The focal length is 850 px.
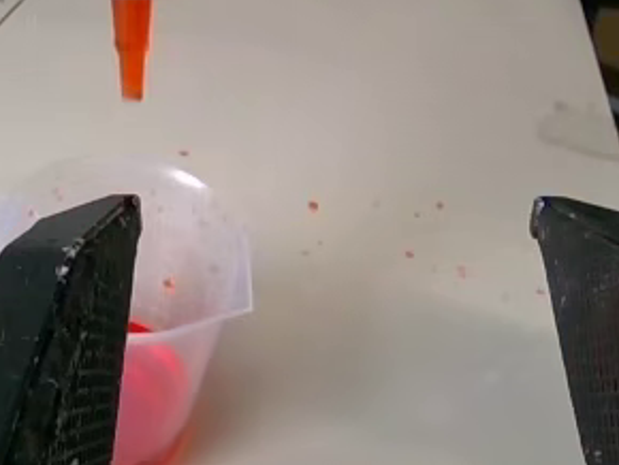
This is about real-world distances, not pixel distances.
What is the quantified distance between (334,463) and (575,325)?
0.23 m

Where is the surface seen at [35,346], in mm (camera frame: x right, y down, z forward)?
(-22, 9, 67)

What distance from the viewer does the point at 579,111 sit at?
1.893 ft

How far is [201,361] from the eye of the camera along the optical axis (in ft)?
0.87

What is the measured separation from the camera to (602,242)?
0.08 meters

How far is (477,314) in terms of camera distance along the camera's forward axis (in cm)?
39.2

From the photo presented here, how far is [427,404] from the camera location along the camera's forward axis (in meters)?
0.34

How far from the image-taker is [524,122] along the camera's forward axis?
1.769ft

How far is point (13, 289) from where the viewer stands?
7.2 centimetres

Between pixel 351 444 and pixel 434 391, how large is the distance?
1.91 inches

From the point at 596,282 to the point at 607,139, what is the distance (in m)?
0.50

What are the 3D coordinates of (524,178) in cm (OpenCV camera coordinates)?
(12.2, -3.2, 49.1)

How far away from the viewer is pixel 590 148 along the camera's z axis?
21.31 inches

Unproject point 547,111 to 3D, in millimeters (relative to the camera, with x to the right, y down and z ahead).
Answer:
(156, -80, 561)

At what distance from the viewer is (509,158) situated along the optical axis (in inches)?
19.70
